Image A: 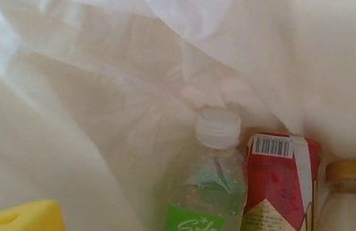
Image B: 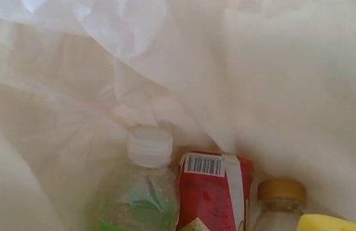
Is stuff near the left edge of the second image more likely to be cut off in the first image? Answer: no
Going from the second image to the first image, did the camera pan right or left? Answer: left
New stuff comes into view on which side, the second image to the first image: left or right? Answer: left
